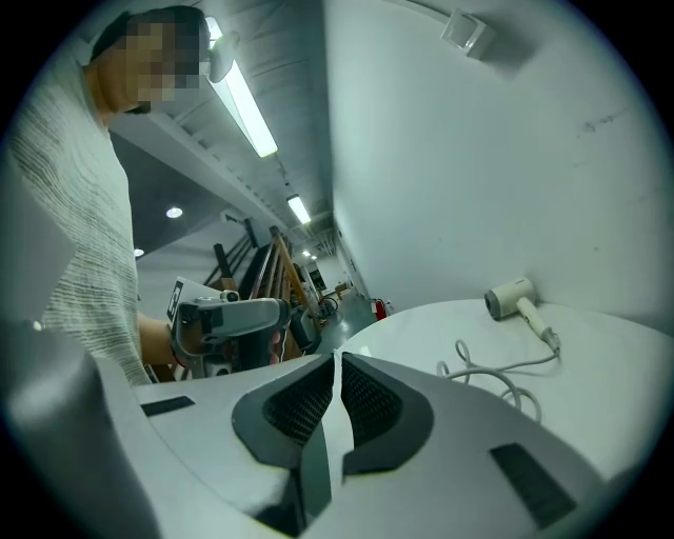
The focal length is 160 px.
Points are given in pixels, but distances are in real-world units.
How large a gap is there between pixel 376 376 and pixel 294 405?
0.04 m

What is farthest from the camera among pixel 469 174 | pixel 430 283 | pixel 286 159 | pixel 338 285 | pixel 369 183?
pixel 338 285

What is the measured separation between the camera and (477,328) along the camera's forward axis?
29.9cm

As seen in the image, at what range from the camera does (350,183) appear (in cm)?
136.9

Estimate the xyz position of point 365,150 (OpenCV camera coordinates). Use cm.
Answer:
(17.2, -72.0, 78.4)

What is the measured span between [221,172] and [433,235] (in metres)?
1.91

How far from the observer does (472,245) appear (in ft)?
1.34

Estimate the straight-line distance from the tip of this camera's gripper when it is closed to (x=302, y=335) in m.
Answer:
2.22

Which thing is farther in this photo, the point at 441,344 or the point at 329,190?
the point at 329,190

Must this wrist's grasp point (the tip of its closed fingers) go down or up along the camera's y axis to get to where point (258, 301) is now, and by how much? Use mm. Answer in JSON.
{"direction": "up", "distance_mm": 27}

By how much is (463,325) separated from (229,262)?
4.00 m

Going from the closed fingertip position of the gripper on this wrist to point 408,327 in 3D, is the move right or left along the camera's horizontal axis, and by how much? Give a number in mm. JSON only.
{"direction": "right", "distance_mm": 240}

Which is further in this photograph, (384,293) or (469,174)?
(384,293)

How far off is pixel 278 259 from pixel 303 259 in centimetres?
167.8

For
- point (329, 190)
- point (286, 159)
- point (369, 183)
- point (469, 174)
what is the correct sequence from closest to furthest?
point (469, 174) < point (369, 183) < point (286, 159) < point (329, 190)

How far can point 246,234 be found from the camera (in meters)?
4.33

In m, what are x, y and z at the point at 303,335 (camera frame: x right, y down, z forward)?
(-0.460, 0.882, 2.114)

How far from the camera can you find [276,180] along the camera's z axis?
2.02m

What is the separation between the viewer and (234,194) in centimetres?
159.2

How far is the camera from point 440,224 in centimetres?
52.4

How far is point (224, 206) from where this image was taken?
303.8 cm

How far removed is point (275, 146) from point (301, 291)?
2260 millimetres

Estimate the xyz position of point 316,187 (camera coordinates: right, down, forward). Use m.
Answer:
(-0.366, -1.539, 2.659)

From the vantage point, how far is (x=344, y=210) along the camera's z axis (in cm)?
208.3

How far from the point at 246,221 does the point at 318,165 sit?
332.7cm

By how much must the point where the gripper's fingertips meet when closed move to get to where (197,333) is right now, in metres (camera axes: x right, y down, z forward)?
(-0.152, 0.016, 0.033)

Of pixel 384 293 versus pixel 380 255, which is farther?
pixel 384 293
